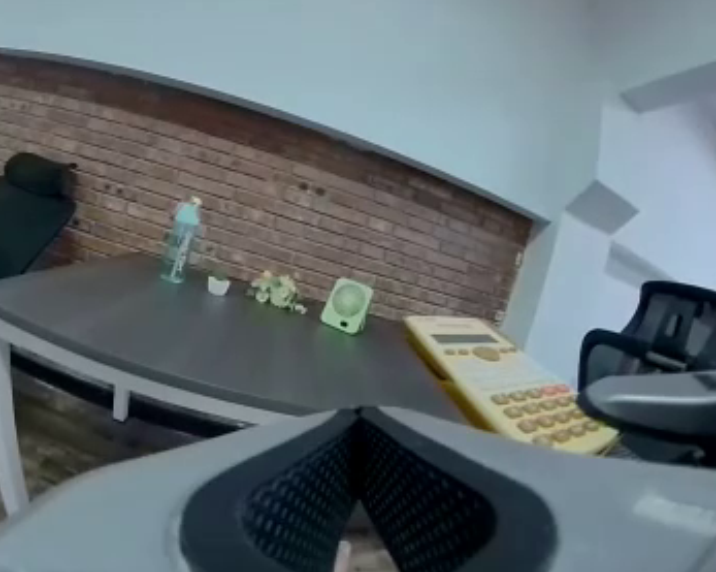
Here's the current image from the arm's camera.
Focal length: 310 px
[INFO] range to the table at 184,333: 62 cm
